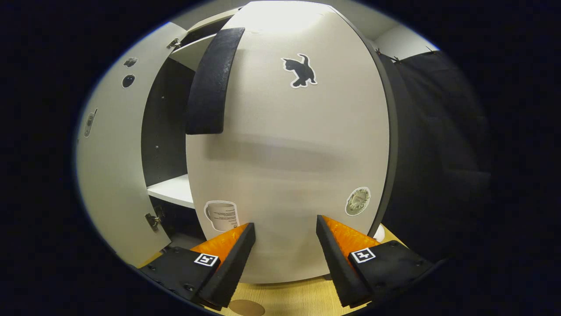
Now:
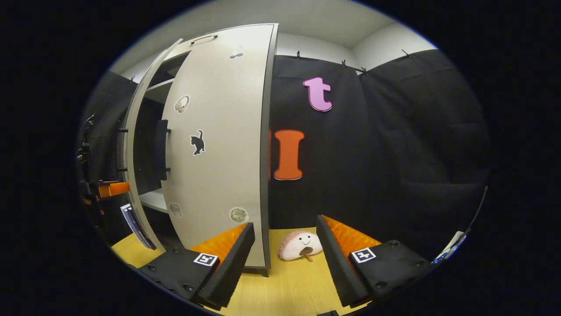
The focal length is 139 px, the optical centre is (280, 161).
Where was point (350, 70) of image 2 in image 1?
[386, 58]
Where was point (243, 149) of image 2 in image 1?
[374, 96]
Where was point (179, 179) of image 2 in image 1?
[251, 136]
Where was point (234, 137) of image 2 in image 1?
[360, 76]
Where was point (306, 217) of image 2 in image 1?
hidden
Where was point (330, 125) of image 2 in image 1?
hidden
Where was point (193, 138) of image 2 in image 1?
[292, 61]
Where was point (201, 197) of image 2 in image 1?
[303, 174]
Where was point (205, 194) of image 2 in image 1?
[313, 167]
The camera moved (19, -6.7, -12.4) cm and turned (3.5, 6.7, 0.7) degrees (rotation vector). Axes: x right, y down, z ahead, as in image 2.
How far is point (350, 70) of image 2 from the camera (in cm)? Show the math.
Match in image 1: (386, 58)
Lens distortion: too large to triangulate
Depth by eye ≈ 85.6 cm
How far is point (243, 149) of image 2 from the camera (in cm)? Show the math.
Match in image 1: (374, 96)
Lens distortion: too large to triangulate
Depth by eye ≈ 28.6 cm
